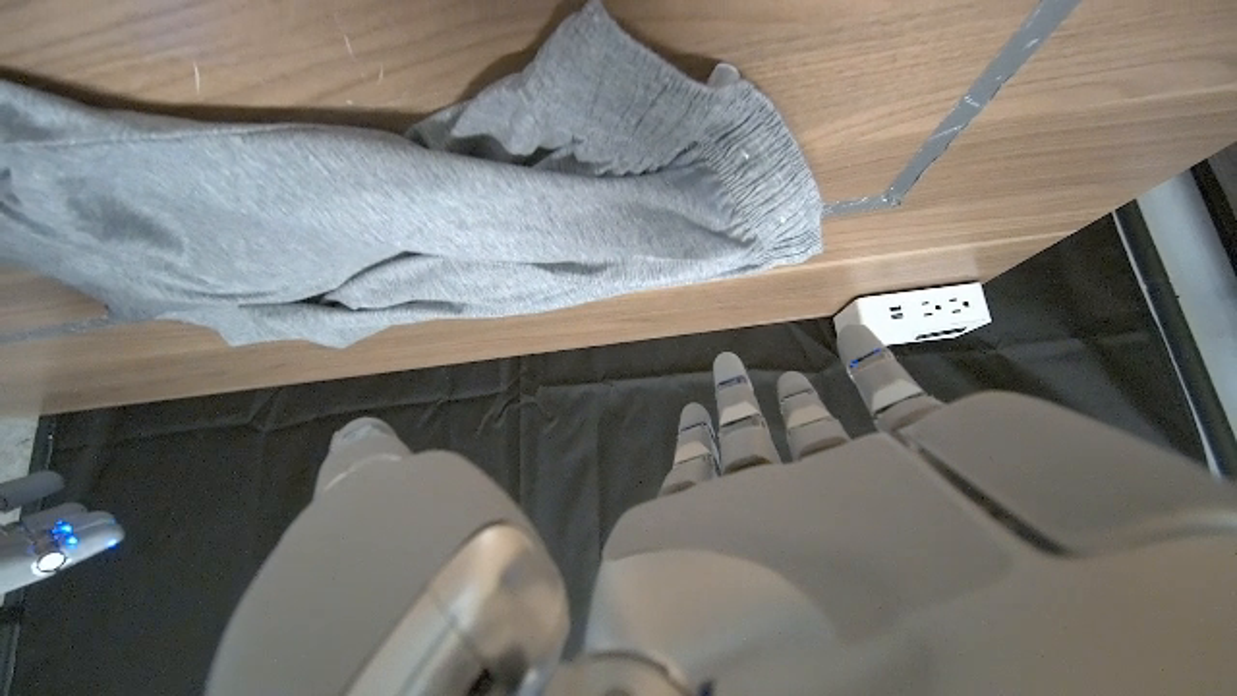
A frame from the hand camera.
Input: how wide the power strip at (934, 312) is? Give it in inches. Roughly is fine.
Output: 2
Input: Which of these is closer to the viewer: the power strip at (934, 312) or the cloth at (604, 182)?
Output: cloth
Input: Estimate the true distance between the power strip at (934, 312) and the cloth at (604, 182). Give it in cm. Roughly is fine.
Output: 48
